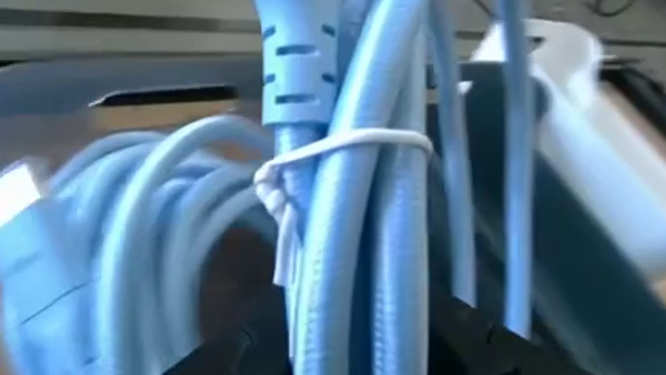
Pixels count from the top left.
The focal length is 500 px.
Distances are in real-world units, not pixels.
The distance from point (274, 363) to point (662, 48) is 4.615 m.
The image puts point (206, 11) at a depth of 1.840 m.
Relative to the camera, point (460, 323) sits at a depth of 0.076 m.
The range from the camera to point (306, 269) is 0.067 m.
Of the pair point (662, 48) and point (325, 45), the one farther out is point (662, 48).
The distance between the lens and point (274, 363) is 0.063 m.
